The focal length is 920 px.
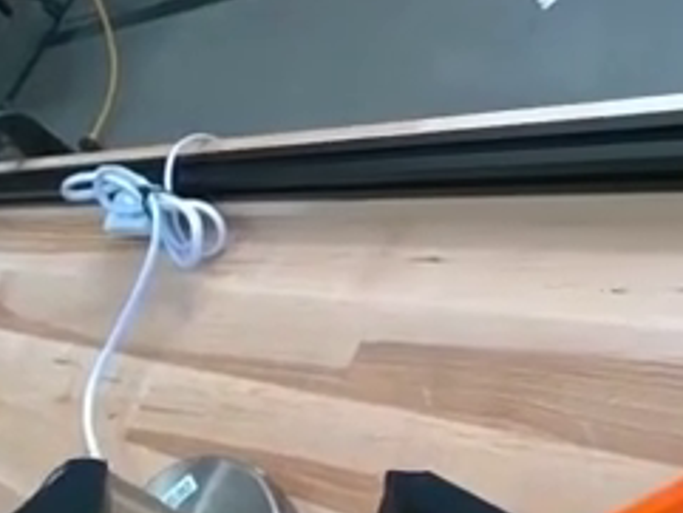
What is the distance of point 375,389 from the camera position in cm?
36.8

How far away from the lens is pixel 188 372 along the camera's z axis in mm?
438

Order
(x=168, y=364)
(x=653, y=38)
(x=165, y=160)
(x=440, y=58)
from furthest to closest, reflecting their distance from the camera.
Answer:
(x=440, y=58), (x=653, y=38), (x=165, y=160), (x=168, y=364)

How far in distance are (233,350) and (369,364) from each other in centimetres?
8.0

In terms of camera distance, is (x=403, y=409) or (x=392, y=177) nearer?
(x=403, y=409)

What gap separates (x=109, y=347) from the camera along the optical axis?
0.46 meters

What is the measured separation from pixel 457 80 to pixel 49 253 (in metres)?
1.38

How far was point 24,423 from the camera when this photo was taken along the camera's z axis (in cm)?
49.5

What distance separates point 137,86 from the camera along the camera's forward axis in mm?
2682

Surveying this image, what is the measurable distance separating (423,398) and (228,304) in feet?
0.44

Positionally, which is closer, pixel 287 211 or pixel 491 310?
pixel 491 310

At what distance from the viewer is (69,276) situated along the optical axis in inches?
21.89

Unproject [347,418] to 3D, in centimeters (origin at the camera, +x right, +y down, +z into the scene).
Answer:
(0.1, 6.4, 36.7)

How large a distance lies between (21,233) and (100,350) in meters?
0.18

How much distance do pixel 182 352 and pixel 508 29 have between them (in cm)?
153.8

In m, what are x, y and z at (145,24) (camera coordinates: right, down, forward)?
(-0.625, -0.732, 2.914)

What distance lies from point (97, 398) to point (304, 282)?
0.13 meters

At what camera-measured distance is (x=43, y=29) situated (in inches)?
135.35

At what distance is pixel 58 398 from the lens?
1.603ft

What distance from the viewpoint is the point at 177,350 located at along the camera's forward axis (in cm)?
45.2

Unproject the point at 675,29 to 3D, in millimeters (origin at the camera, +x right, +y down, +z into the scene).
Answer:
(519, -357, 1631)

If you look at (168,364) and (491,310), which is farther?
(168,364)

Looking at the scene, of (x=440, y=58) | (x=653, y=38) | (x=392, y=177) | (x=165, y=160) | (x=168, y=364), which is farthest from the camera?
(x=440, y=58)
